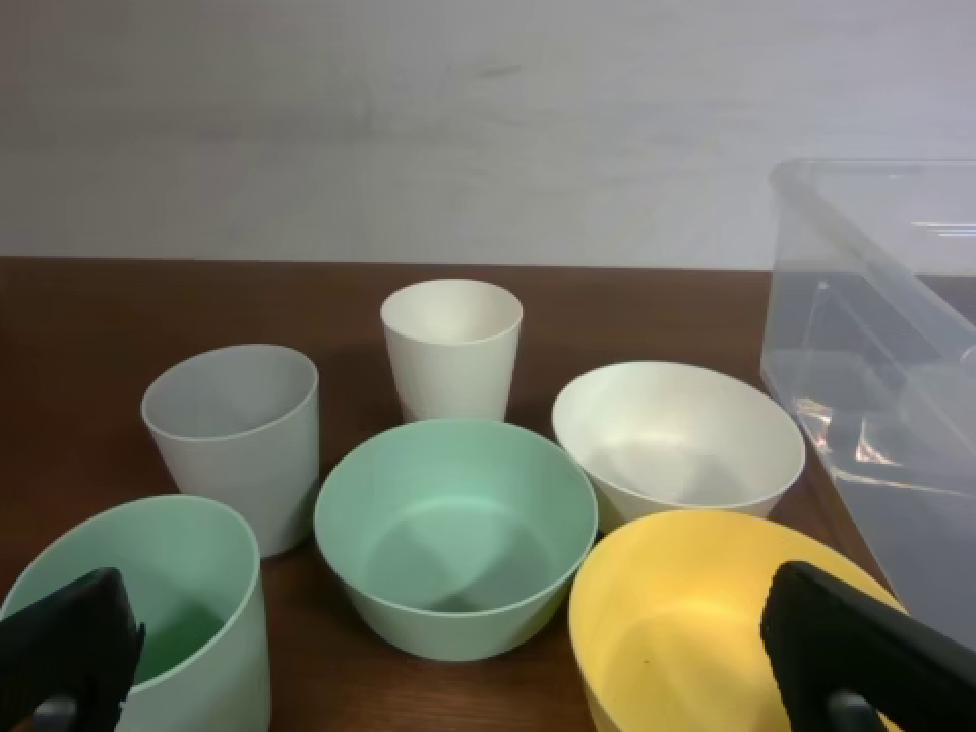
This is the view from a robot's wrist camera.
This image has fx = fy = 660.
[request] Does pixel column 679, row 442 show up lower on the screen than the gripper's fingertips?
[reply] no
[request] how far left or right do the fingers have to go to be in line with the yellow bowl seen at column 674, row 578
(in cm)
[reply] right by 9.2 centimetres
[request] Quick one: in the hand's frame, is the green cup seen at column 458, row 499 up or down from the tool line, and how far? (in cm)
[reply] down by 13.7 centimetres
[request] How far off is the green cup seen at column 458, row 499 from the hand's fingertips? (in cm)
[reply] 24.6 centimetres
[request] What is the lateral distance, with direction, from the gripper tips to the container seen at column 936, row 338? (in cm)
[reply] right by 16.9 centimetres
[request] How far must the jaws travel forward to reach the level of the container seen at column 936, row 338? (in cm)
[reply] 14.1 centimetres
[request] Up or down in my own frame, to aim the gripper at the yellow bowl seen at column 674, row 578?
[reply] down
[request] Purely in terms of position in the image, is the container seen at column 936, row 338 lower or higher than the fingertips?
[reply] higher
